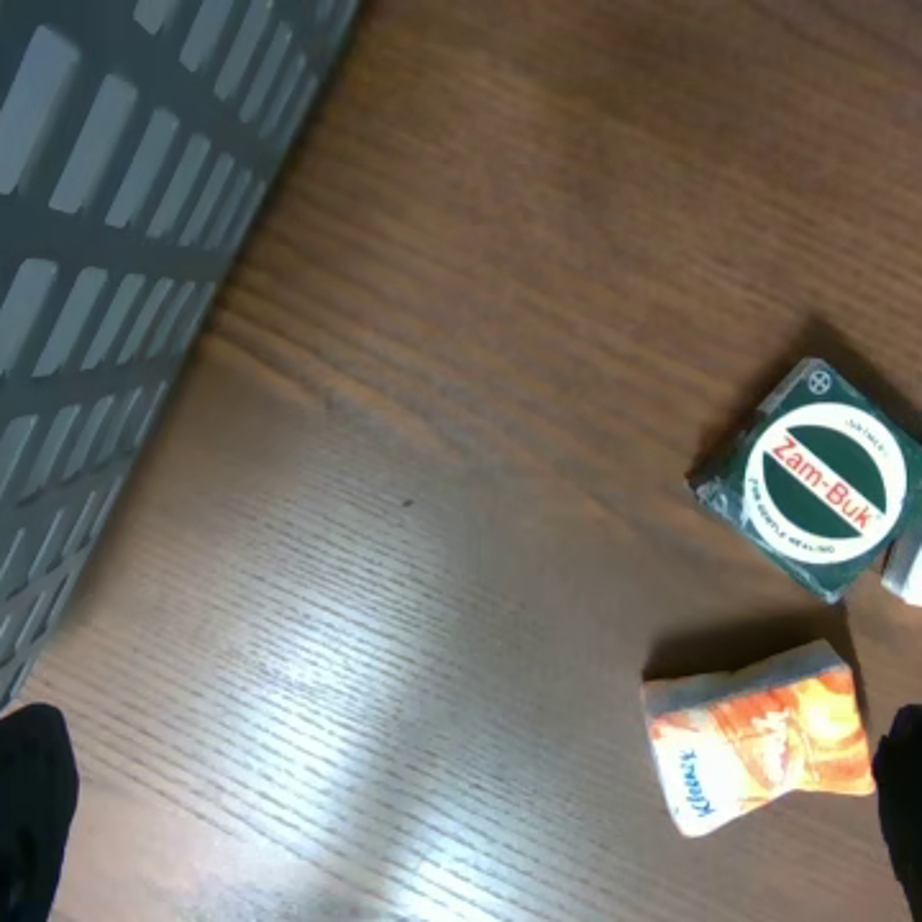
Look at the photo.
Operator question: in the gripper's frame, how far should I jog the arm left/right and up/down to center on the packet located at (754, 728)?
Move 10.1 cm right and 13.8 cm down.

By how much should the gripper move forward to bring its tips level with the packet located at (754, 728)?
14.8 cm from the fingertips.

